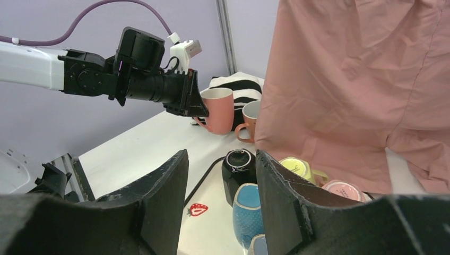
1. If the gripper pulled the handle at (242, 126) sideways toward itself, which way would the handle slide, left or right, from the camera's view?
Left
2. Judging sizes from this photo as if everything were the same distance away, would you overestimate or underestimate the size of the blue mug at (247, 217) relative to the salmon-pink ceramic mug at (222, 110)?
Overestimate
3. If the salmon-pink ceramic mug at (222, 110) and the blue mug at (247, 217) were towed in a line straight toward the camera, would the blue mug at (247, 217) be in front?
Yes
